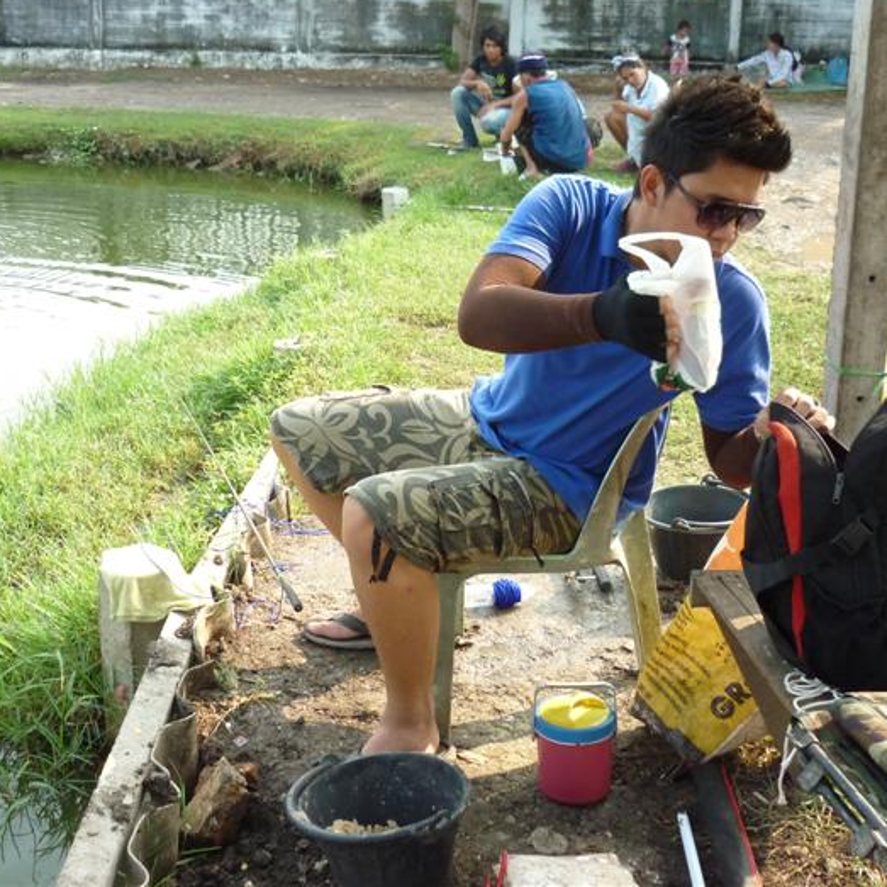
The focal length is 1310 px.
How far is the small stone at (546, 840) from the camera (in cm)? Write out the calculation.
Endpoints: (528, 840), (568, 840)
Physical size ~ 8.3 cm
Size in the image = 568 - 528 = 40 px
Depth = focal length * physical size / size in the image = 1310 * 8.3 / 40 = 271.8 cm
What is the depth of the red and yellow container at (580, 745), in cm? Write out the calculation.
Endpoints: (576, 684), (576, 806)
Physical size ~ 26.4 cm
Size in the image = 806 - 684 = 122 px
Depth = focal length * physical size / size in the image = 1310 * 26.4 / 122 = 283.5 cm
